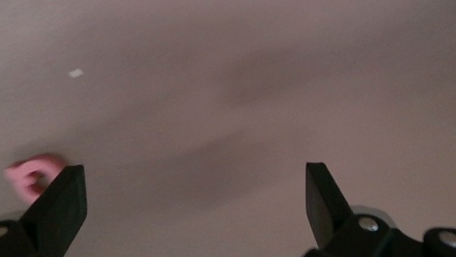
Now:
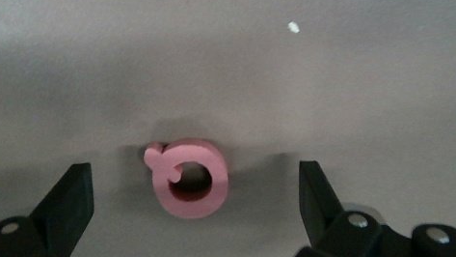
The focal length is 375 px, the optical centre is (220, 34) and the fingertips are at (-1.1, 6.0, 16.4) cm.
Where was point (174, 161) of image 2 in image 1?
[25, 172]
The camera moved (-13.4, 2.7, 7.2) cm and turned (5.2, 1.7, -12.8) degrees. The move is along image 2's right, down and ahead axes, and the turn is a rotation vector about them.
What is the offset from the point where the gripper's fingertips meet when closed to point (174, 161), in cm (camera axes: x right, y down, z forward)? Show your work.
In image 1: (25, 172)
Lens distortion: small
With the camera's turn undone = (25, 172) rotated by (-5.2, -1.7, 12.8) degrees = (-27, 163)
Disparity in x = -27 - 174 = -201 px
Pixels from centre = -27 - 220 = -247 px
Depth = (focal length * move right - pixels from centre * move ahead) / disparity = (375 * (-13.4) - (-247) * 7.2) / (-201) = (-5025 - (-1778.4)) / (-201) = -3246.6 / (-201) = 16.2 cm
Right of the camera = (x - centre x) * depth / focal length = (174 - 220) * 16.2 / 375 = -2.0 cm
Down from the camera = (y - centre y) * depth / focal length = (161 - 34) * 16.2 / 375 = 5.5 cm
Offset = (right, down, depth) - fingertips = (-2.0, 5.5, 16.2) - (-1.1, 6.0, 16.4) = (-0.9, -0.5, -0.2) cm
If I closed now, would that point be between the fingertips? yes
